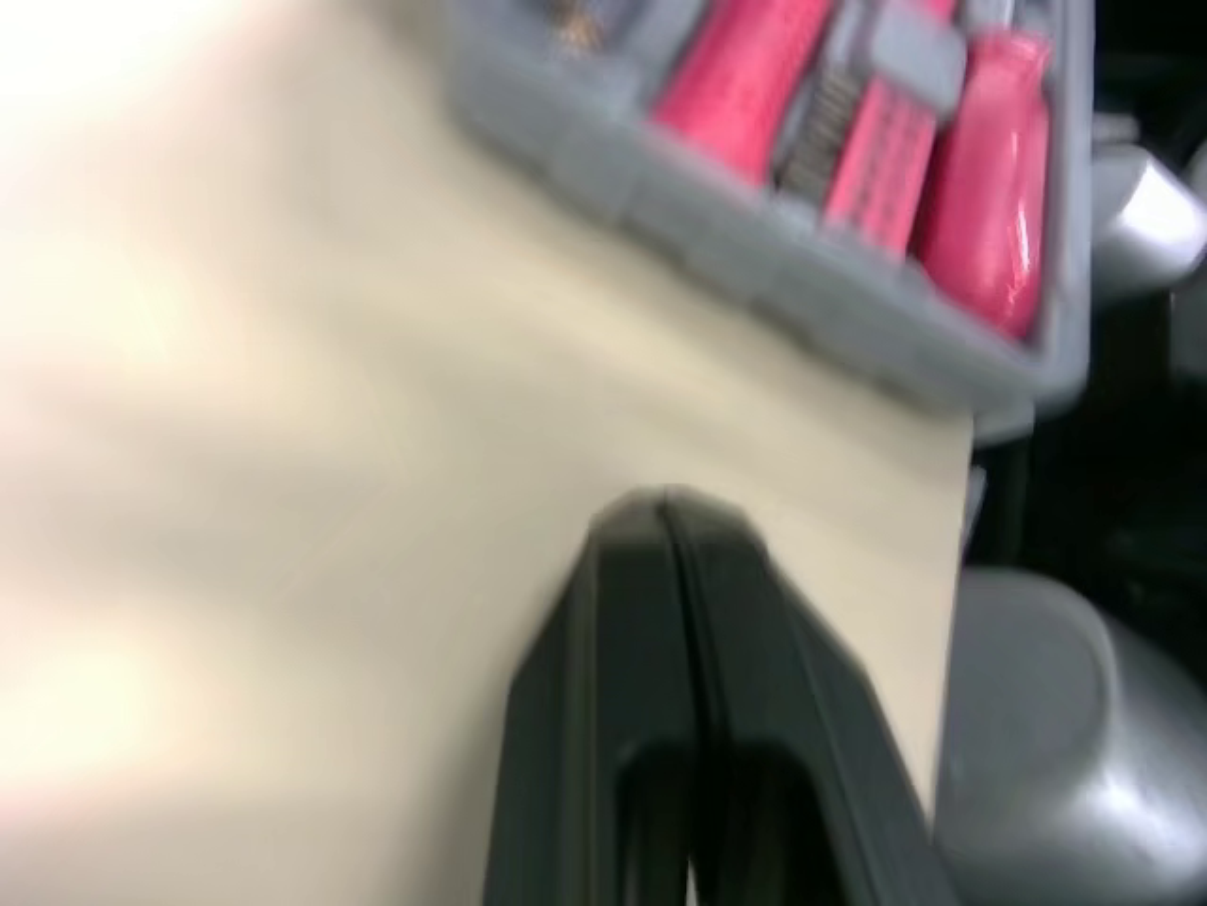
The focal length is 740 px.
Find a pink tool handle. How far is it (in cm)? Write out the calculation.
Pixel: (727, 95)
Opposite edges: (689, 53), (791, 91)
Size in the image = sqrt((791 - 689)^2 + (91 - 53)^2) = 109 px
Real size: about 1.9 cm
Distance from the camera = focal length * real size / size in the image = 740 * 1.9 / 109 = 12.9 cm
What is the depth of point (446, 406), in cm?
9.7
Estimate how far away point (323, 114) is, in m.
0.105
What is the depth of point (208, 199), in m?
0.095
